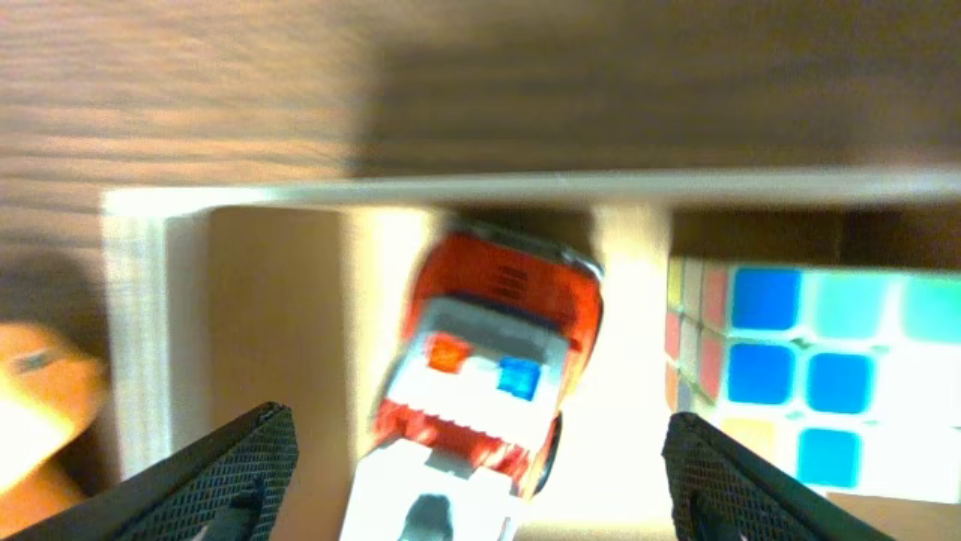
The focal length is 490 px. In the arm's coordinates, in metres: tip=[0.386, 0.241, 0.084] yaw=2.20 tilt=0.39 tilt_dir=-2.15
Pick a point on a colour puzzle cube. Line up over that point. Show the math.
Colour puzzle cube: pixel (816, 350)
Where the gripper would land: (490, 403)
Error right in the image ≈ 0.079 m
Error up in the image ≈ 0.014 m
Image right, in the arm's axes = (cos(yaw), sin(yaw)) = (cos(2.20), sin(2.20)) = (-0.589, 0.808)
Image up, in the arm's axes = (-sin(yaw), cos(yaw)) = (-0.808, -0.589)
Move = error right × image right + error up × image up = 0.079 × (-0.589, 0.808) + 0.014 × (-0.808, -0.589) = (-0.058, 0.056) m
Target = tip + move = (0.386, 0.241) + (-0.058, 0.056) = (0.328, 0.297) m
Length of the move = √((-0.058)² + 0.056²) = 0.081 m
Already lined up (within 0.02 m)? 0.081 ≥ 0.02, so no
